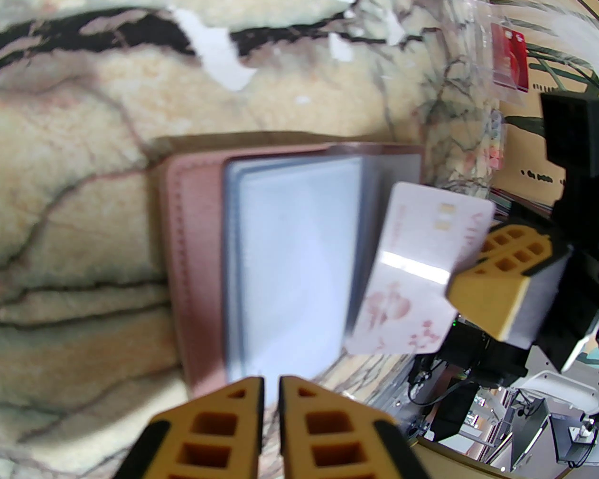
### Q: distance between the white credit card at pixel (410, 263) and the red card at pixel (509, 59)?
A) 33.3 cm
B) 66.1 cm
A) 33.3 cm

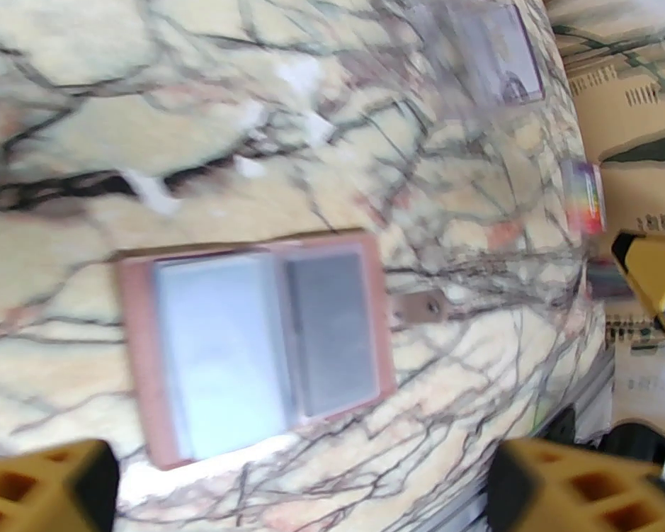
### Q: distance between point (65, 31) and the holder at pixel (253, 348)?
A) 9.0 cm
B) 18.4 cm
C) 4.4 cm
B) 18.4 cm

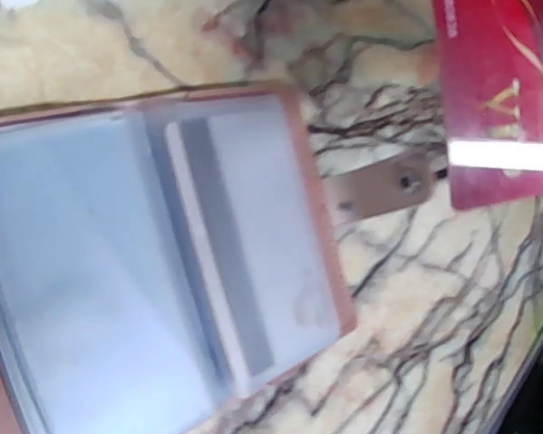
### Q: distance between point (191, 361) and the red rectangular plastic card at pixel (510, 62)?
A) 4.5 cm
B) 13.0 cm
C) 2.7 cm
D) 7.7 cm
B) 13.0 cm

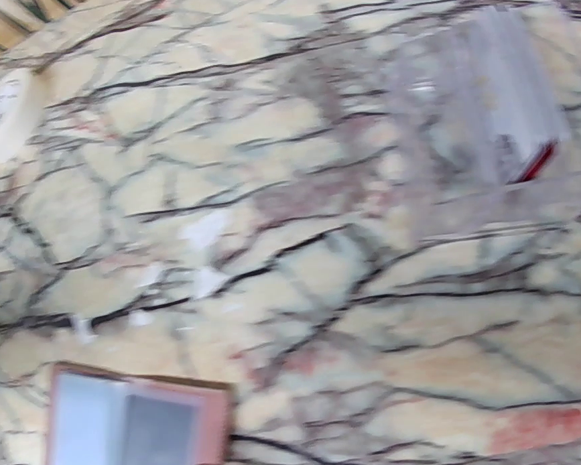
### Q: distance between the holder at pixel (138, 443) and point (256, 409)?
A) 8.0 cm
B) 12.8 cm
A) 8.0 cm

